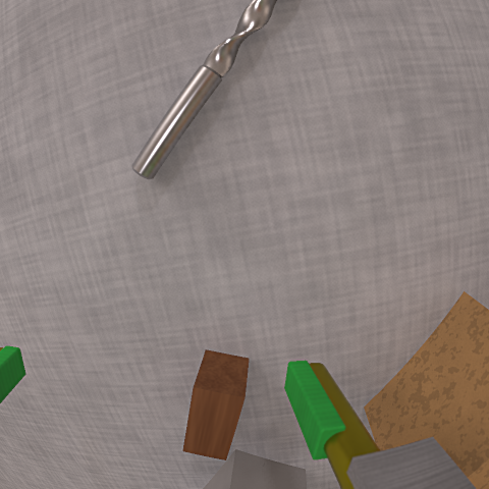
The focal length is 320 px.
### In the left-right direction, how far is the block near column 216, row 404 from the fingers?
right 25 millimeters

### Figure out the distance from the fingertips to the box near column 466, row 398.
~120 millimeters

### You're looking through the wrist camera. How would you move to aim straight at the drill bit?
right 18 millimeters; up 99 millimeters

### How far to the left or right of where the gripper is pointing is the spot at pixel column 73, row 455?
left 77 millimeters

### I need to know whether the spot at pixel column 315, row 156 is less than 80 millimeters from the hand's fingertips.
no

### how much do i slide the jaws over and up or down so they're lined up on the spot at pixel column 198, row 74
right 18 millimeters; up 106 millimeters

